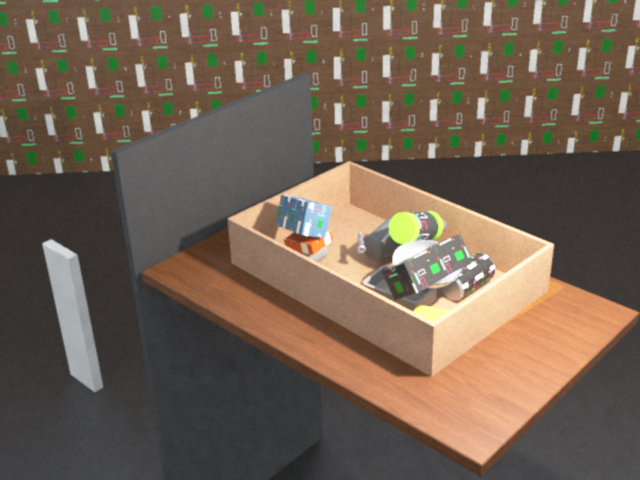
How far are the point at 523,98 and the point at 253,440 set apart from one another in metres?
2.615

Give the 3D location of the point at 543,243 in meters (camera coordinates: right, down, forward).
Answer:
(0.476, 0.007, 1.917)

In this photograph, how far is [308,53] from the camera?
14.447 feet

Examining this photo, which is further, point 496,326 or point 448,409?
point 496,326

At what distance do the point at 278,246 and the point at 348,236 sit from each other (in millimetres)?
298

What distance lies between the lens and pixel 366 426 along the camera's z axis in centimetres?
298.8

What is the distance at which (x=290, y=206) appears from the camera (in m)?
2.012

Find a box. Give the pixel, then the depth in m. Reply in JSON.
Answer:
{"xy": [303, 216], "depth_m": 1.961}

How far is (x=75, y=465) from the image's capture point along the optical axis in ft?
9.417

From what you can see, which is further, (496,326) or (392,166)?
(392,166)

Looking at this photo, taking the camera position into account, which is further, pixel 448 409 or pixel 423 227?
pixel 423 227

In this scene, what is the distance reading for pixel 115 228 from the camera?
13.682 feet

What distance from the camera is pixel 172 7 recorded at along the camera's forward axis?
13.991 ft

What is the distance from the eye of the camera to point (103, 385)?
10.517ft

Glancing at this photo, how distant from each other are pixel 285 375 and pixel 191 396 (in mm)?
375

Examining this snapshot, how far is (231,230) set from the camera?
2.050 m

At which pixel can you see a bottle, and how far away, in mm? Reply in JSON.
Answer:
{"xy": [416, 226], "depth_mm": 1935}

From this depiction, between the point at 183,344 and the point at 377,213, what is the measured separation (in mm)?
596

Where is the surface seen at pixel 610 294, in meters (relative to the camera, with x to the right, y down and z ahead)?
(1.165, 0.219, 3.605)
